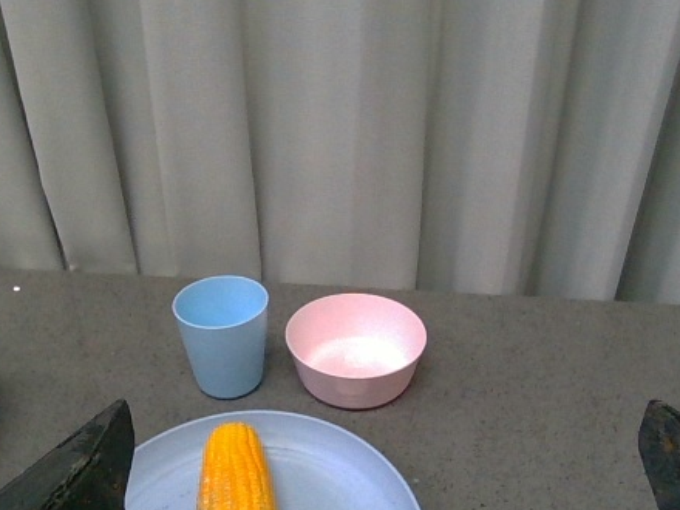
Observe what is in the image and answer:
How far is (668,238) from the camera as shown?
2.108ft

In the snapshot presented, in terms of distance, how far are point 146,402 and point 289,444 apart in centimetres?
13.9

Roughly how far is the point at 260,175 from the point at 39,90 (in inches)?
8.65

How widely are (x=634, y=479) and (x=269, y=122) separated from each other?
43.5 centimetres

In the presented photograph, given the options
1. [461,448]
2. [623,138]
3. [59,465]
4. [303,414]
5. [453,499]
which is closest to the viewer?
[59,465]

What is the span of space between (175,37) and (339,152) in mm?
178

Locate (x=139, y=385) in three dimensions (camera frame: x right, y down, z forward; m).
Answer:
(-0.174, 0.113, 0.525)

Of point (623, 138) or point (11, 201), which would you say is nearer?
point (623, 138)

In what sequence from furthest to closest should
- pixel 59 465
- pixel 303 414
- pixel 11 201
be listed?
1. pixel 11 201
2. pixel 303 414
3. pixel 59 465

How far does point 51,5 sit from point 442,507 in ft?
1.703

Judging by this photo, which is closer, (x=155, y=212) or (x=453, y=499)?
(x=453, y=499)

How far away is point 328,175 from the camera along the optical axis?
60.9 cm

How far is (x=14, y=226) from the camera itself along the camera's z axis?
0.668 m

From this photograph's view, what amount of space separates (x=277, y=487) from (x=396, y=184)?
31.9cm

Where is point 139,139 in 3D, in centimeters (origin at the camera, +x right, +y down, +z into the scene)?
(-20.3, -11.6, 62.1)

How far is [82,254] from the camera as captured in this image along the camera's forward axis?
26.70 inches

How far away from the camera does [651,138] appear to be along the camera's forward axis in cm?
57.3

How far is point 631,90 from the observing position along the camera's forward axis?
562 millimetres

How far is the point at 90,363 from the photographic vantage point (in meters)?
0.549

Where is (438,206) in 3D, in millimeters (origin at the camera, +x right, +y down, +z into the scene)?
(103, -51, 653)

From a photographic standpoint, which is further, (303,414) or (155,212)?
(155,212)

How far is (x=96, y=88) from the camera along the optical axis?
589mm

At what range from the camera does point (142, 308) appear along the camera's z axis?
2.049ft
